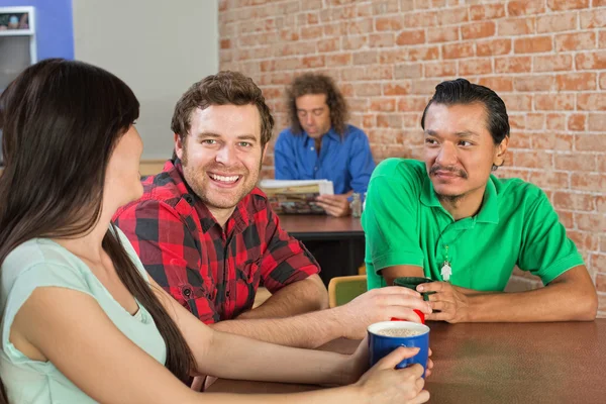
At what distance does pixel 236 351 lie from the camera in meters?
1.51

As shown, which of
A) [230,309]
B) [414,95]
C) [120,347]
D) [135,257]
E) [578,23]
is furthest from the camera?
[414,95]

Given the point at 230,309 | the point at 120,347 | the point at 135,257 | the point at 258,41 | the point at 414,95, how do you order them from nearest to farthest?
the point at 120,347 < the point at 135,257 < the point at 230,309 < the point at 414,95 < the point at 258,41

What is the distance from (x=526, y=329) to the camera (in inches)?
70.7

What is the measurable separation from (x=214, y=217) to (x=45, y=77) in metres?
0.89

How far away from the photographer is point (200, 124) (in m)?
1.99

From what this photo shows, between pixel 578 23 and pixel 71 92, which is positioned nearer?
pixel 71 92

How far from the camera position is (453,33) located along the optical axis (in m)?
4.29

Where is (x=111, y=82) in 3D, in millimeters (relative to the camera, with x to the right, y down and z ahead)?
(-300, -188, 1200)

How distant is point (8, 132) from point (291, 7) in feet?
14.7

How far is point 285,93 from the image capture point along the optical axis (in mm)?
5457

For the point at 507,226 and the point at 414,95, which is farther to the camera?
the point at 414,95

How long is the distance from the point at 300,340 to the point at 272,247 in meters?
0.56

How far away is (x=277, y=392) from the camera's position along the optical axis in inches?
54.9

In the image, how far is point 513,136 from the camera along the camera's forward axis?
13.2 feet

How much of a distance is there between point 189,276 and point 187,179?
289 mm

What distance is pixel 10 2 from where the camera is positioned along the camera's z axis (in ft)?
19.3

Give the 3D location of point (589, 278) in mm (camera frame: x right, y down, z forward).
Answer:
(783, 209, 2096)

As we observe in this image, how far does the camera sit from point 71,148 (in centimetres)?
114

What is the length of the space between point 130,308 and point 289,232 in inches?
82.6

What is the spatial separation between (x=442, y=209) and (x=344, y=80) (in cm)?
302

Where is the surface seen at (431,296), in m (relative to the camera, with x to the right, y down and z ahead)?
(0.30, 0.22, 1.81)

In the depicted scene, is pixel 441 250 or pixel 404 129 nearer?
pixel 441 250
